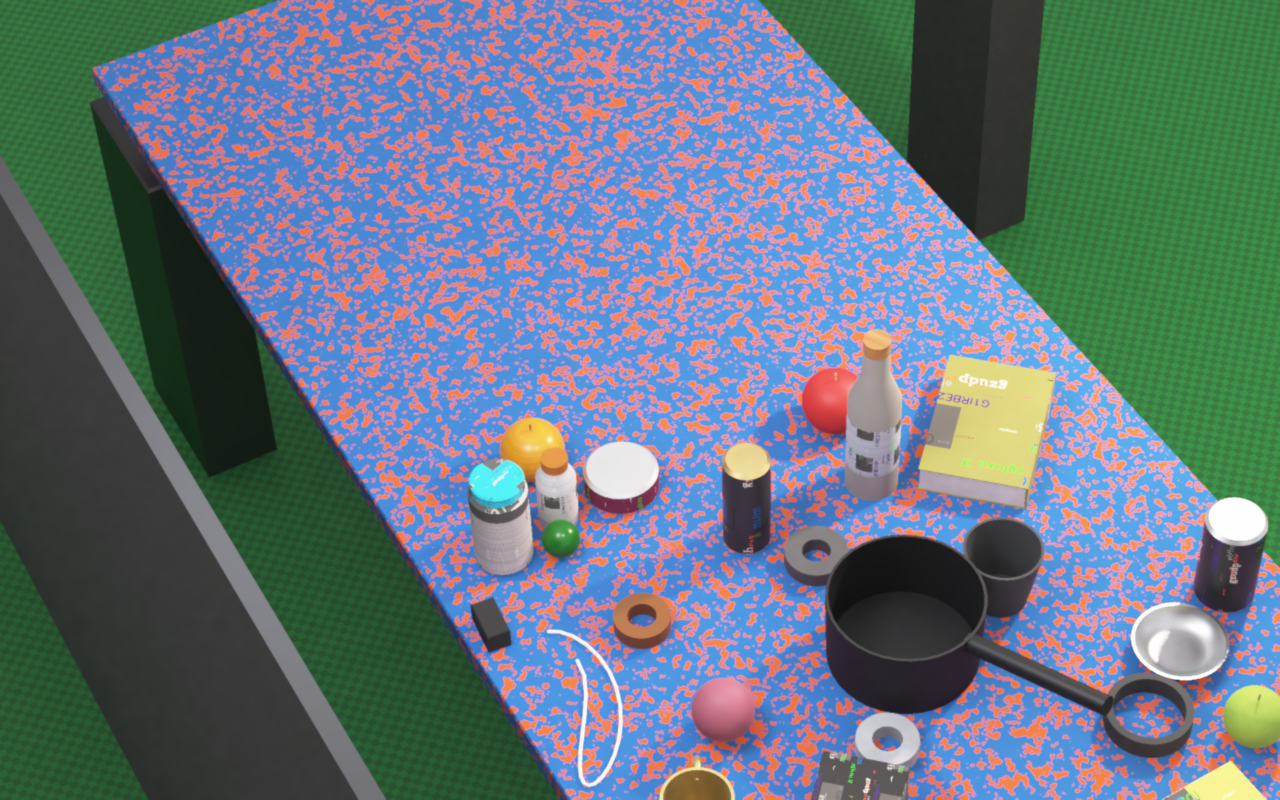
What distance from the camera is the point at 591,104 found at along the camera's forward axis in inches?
146.62

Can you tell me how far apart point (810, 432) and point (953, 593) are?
0.300m

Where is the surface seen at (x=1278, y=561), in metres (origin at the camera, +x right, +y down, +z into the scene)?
(0.895, 0.226, 4.071)

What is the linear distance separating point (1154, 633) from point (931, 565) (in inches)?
9.82

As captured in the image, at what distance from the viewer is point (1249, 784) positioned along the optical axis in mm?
2892

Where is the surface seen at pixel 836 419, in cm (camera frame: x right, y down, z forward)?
(22.2, 2.2, 328.6)

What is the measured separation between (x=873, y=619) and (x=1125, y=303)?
4.654ft

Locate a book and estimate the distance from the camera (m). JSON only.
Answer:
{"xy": [986, 431], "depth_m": 3.279}

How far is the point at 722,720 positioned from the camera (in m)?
2.998

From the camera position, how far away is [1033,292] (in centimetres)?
444.0

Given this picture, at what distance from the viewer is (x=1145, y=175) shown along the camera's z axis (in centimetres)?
460.7

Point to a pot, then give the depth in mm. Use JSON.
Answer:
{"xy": [920, 629], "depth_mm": 3131}

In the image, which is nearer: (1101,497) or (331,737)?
(331,737)

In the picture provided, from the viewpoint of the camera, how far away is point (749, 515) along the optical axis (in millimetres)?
3160

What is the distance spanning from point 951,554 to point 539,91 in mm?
976

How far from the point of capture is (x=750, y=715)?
301.3 centimetres

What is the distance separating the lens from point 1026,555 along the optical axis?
314.3cm

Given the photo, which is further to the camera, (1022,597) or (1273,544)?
(1273,544)

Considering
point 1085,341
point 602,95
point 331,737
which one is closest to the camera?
point 331,737
